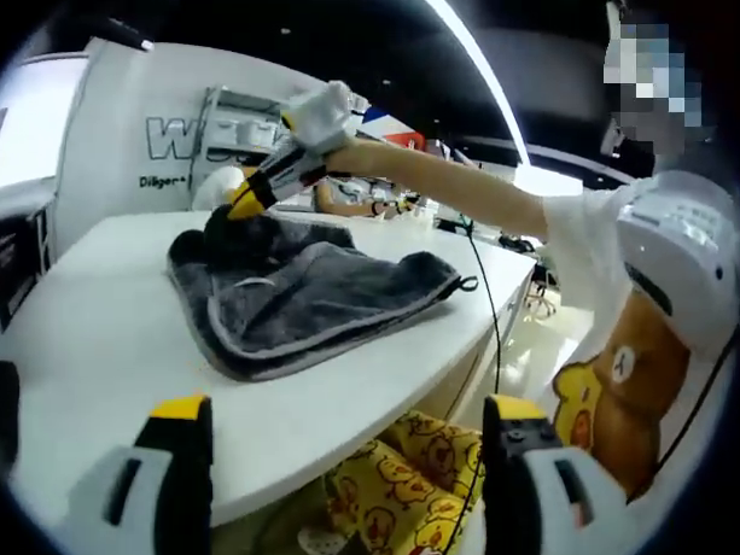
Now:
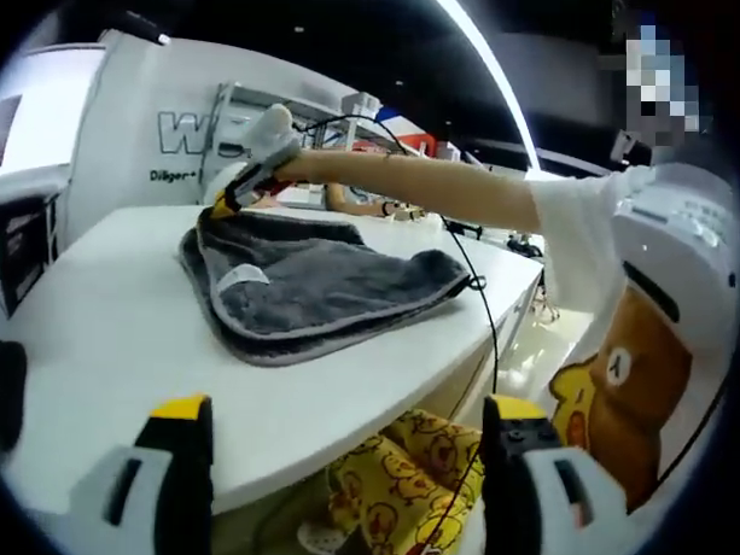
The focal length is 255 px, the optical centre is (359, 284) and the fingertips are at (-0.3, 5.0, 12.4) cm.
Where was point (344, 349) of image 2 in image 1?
[331, 360]
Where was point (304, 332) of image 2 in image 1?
[289, 347]
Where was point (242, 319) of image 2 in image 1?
[230, 332]
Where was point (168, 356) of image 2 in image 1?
[158, 373]
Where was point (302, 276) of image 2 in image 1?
[289, 284]
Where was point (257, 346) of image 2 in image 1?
[244, 363]
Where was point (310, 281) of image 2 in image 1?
[297, 289]
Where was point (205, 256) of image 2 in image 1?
[194, 265]
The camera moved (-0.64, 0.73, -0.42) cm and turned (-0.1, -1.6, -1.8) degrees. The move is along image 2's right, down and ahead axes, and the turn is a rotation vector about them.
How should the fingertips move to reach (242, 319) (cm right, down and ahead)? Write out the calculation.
Match in image 1: (230, 332)
Lens distortion: too large to triangulate
Depth by eye: about 18.2 cm
Right of the camera: about -9.2 cm
Down from the camera: about 2.7 cm
From the fingertips = (right, down, depth) - fingertips = (-9.2, 2.7, 18.2) - (-0.3, 5.0, 12.4) = (-8.9, -2.3, 5.8) cm
Between the fingers? no
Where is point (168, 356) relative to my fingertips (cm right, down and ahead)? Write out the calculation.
Match in image 1: (158, 373)
Lens distortion: too large to triangulate
Depth by eye: about 13.9 cm
Right of the camera: about -13.7 cm
Down from the camera: about 5.2 cm
From the fingertips = (right, down, depth) - fingertips = (-13.7, 5.2, 13.9) - (-0.3, 5.0, 12.4) = (-13.4, 0.2, 1.5) cm
Between the fingers? no
